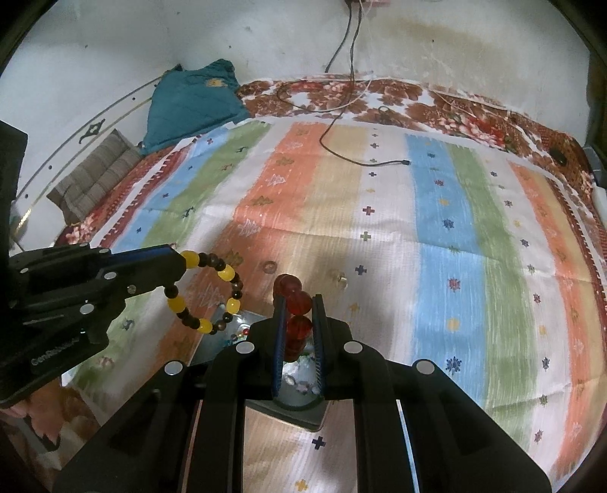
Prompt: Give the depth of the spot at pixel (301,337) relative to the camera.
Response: Approximately 4.6 in.

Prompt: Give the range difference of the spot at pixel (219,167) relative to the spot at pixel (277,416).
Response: Approximately 12.0 in.

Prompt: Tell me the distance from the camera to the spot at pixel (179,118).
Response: 25.7 in from the camera.

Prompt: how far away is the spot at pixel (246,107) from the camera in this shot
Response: I'd estimate 28.5 in.

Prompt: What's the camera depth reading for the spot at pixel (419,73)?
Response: Approximately 24.6 in.

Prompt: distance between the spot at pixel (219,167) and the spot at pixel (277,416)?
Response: Straight line: 20.2 in.

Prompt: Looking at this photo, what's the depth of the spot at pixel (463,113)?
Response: About 22.2 in from the camera.

